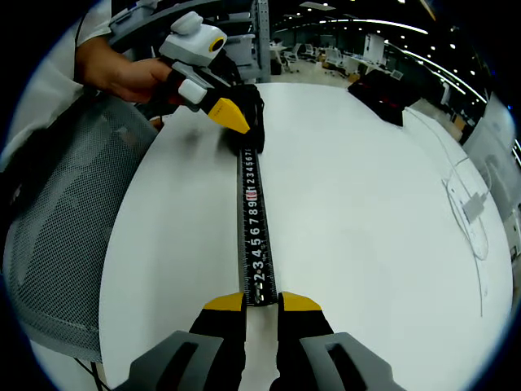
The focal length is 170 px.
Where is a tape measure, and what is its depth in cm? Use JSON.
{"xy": [259, 288], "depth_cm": 11.2}
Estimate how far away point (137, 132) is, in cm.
25.1
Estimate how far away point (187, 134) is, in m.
0.265
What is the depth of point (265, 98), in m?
0.342
